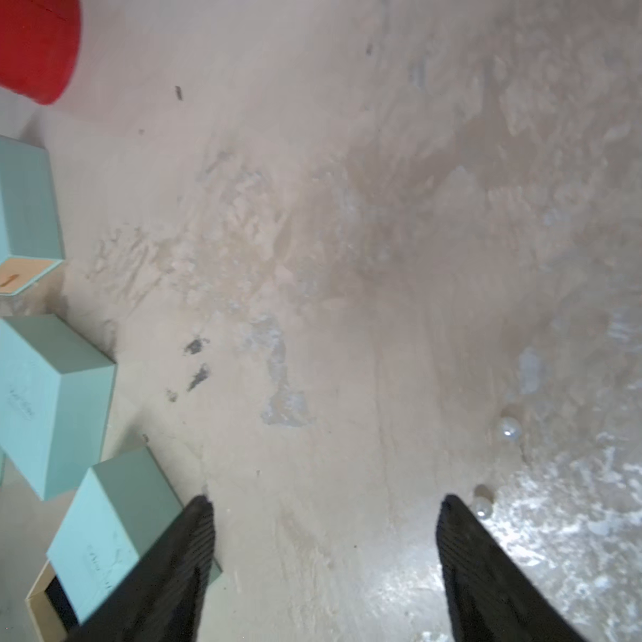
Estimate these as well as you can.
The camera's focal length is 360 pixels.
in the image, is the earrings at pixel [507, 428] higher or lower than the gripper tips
Higher.
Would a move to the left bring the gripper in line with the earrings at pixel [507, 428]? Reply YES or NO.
NO.
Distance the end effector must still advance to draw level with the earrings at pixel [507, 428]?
1.7in.
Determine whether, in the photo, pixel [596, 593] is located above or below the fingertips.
Below.
